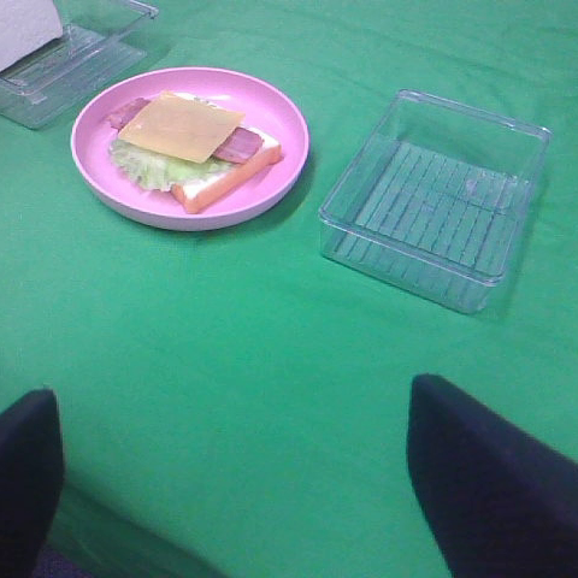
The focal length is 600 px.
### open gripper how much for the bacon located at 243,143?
about 2.7 centimetres

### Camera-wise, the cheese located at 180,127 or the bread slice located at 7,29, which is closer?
the cheese

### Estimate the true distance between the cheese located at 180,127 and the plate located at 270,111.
about 9.7 centimetres

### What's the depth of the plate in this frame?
about 57.0 centimetres

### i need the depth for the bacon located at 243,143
about 51.3 centimetres

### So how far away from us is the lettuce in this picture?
about 50.0 centimetres

